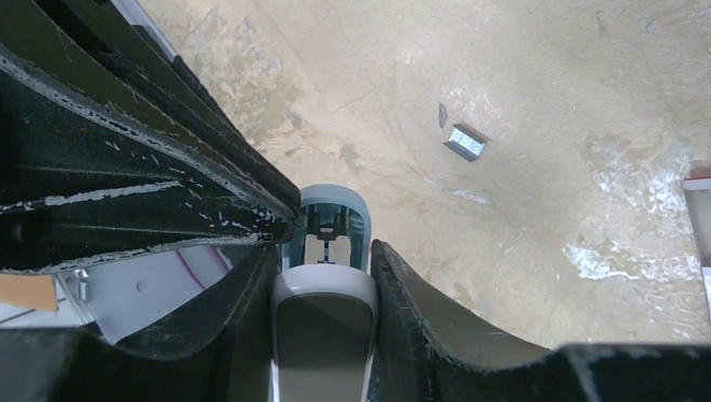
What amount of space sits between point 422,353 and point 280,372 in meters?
0.066

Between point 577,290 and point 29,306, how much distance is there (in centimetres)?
80.5

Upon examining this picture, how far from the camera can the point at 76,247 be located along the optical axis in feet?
0.403

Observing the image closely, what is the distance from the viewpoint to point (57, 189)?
10.8 centimetres

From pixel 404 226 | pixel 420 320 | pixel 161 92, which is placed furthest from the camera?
pixel 404 226

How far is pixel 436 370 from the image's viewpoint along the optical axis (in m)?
0.067

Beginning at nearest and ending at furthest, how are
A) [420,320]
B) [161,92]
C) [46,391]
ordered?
1. [46,391]
2. [420,320]
3. [161,92]

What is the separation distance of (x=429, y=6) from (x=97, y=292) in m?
0.654

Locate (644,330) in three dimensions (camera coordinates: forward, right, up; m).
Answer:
(0.238, 0.143, -0.064)

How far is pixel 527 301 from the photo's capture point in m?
0.272

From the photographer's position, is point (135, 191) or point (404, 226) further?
point (404, 226)

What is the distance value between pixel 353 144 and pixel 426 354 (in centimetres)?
25.6

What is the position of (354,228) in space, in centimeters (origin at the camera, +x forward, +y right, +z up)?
(15.0, 0.0, -0.9)

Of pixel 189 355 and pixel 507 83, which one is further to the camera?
pixel 507 83

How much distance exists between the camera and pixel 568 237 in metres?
0.249

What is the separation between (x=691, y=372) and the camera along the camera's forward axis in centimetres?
3.4

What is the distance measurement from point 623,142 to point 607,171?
0.051ft

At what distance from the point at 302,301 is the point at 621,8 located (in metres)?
0.196

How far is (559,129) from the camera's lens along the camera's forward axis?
0.785 ft

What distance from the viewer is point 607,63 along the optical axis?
0.720 feet

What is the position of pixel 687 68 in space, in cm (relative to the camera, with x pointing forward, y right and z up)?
(20.2, 14.0, 5.6)

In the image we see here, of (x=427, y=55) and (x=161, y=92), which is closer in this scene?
(x=161, y=92)

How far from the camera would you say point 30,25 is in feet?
0.275
